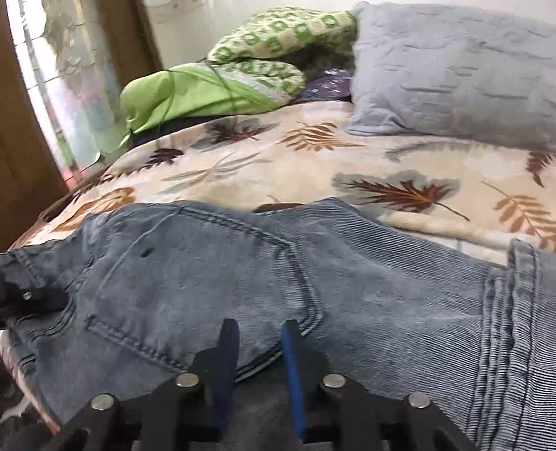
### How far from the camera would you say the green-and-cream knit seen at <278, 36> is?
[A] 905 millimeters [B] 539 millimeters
[B]

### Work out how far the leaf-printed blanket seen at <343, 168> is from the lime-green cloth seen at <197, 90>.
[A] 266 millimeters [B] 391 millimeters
[B]

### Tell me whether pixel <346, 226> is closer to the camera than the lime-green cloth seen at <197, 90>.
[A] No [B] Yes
[B]

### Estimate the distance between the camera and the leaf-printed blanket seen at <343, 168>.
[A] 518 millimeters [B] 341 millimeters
[B]

